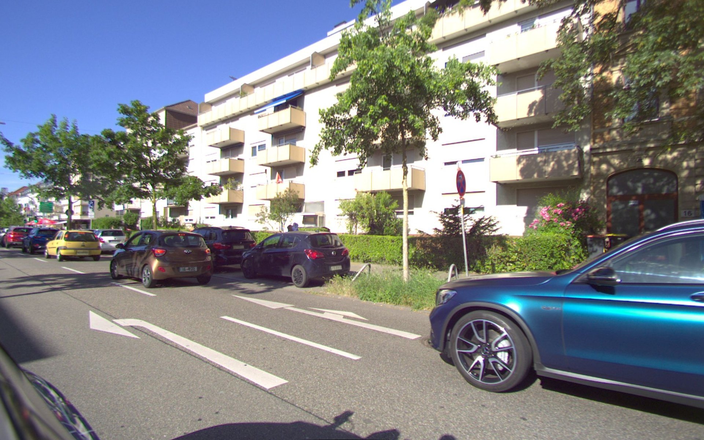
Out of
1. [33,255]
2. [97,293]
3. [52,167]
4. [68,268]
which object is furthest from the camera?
[52,167]

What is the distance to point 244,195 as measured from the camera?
3326 cm

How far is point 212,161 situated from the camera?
37.7 m

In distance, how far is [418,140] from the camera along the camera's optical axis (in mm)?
9467

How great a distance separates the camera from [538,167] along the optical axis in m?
15.8

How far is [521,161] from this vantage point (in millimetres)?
16249

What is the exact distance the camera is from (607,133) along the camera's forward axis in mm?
15464

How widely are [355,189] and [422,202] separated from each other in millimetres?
4203

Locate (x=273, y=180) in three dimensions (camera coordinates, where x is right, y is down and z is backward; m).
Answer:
(-6.09, -3.10, -30.55)

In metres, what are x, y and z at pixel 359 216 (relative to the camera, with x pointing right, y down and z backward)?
(0.65, -0.11, -18.78)

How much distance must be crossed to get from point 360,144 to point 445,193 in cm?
1170

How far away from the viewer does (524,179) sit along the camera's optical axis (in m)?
16.3

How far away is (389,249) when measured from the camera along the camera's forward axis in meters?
13.7

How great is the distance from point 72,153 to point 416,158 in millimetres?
24305

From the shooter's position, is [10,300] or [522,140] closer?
[10,300]

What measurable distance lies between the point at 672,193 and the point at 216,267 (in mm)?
16958

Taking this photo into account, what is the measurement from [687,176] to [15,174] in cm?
4099

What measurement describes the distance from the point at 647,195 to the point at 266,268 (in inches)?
599

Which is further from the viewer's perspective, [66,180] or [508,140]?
[66,180]

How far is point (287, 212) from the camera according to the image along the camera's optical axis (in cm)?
2003

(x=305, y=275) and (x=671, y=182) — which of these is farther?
(x=671, y=182)

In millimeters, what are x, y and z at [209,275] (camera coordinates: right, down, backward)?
(-3619, 1453, -9669)

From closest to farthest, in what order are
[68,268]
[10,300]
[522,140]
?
[10,300] → [68,268] → [522,140]
